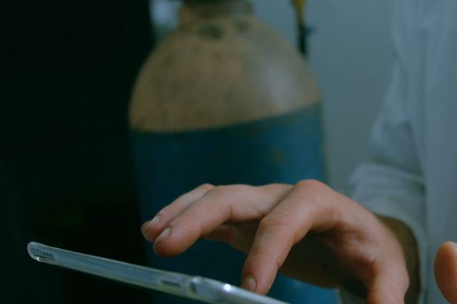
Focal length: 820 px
### Of the rusty cylinder top and the tablet computer, which has the smaller depth?
tablet computer

### What is the distance between the rusty cylinder top located at (x=220, y=72) and the tablet computer located at (x=240, y=302), measured point to point in millimeters? Digits only.
580

### Quick one: depth of the cylinder neck in millimeters? Digits only.
1004

### how far away is the point at (x=455, y=123) from the camera in this shot
Report lengths in millimeters. Digits only.
772

